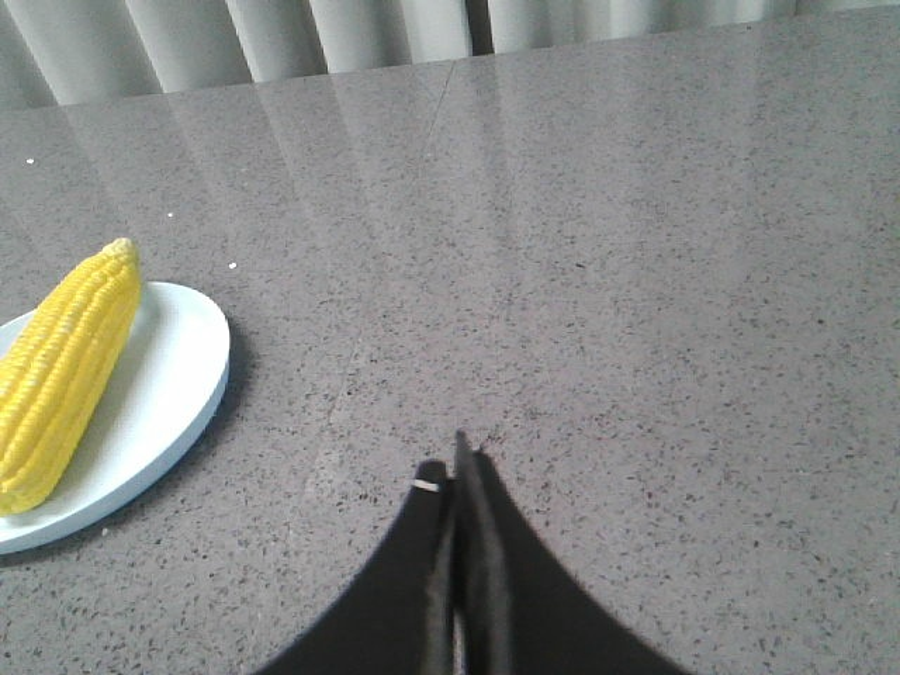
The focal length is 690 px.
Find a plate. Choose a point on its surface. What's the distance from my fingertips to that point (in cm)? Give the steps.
Where the fingertips would meet: at (463, 511), depth ~ 11.7 cm
Plate: at (161, 400), depth ~ 37.0 cm
Ahead = object depth - fingertip depth = 37.0 - 11.7 = 25.3 cm
Right of the fingertips ~ -15.4 cm
Down from the fingertips ~ 1.0 cm
Distance = sqrt(ahead**2 + right**2 + down**2) = sqrt(25.3**2 + (-15.4)**2 + 1.0**2) = 29.6 cm
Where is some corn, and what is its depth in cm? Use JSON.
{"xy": [58, 366], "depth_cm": 34.3}
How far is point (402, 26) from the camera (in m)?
0.715
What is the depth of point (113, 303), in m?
0.385
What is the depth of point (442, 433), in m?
0.323
